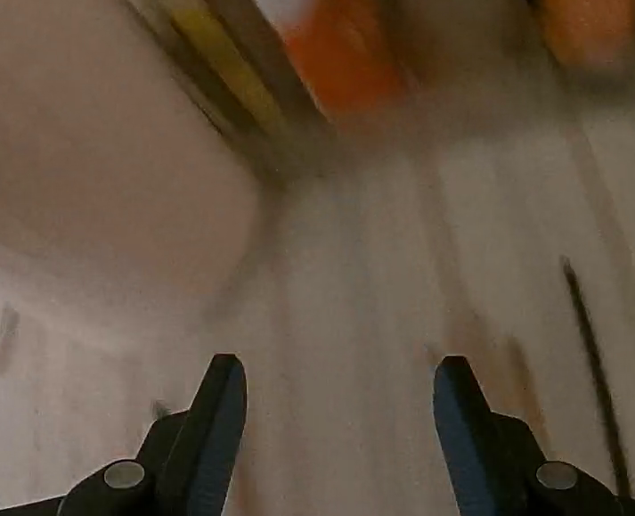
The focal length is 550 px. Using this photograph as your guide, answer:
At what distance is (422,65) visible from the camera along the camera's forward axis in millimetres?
237

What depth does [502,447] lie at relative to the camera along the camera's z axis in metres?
0.083

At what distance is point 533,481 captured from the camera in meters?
0.073

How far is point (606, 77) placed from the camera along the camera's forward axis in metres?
0.243

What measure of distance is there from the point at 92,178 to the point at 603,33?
22.9 centimetres

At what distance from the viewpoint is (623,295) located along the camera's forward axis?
0.690 feet

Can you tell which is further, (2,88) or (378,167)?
(378,167)

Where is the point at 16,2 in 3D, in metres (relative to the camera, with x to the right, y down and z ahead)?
(-0.085, -0.069, 0.124)

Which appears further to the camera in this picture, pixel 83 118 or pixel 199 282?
pixel 199 282

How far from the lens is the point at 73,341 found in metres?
0.299

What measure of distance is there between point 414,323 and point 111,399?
0.166m

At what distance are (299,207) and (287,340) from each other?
0.224ft

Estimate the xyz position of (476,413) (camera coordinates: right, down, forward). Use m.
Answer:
(0.028, 0.028, 0.092)

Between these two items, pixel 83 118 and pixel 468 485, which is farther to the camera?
pixel 83 118

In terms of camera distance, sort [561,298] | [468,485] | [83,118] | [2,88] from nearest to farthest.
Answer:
[468,485], [2,88], [83,118], [561,298]

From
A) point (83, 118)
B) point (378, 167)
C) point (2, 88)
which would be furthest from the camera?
point (378, 167)

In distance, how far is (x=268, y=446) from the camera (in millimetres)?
240

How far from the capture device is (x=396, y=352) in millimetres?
236

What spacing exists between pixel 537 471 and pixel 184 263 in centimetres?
19.2

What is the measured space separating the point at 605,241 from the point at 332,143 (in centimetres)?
14.5

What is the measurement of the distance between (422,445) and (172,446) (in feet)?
0.513

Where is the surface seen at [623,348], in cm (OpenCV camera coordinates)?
(12.8, 4.0, 20.3)

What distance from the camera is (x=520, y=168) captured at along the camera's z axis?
246 millimetres
